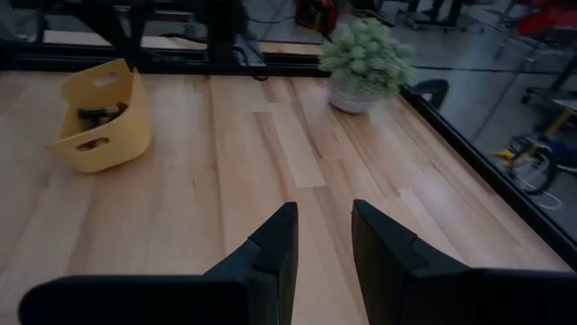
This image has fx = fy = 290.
Which is further off, the surface at <60, 207> or the surface at <546, 38>?
Answer: the surface at <546, 38>
the surface at <139, 178> further from lens than the surface at <309, 84>
Answer: no
am i right that the surface at <461, 94> is further from camera than the surface at <85, 155>
Answer: yes
So how far is the surface at <85, 155> from the surface at <248, 216>?
Answer: 18.8 centimeters
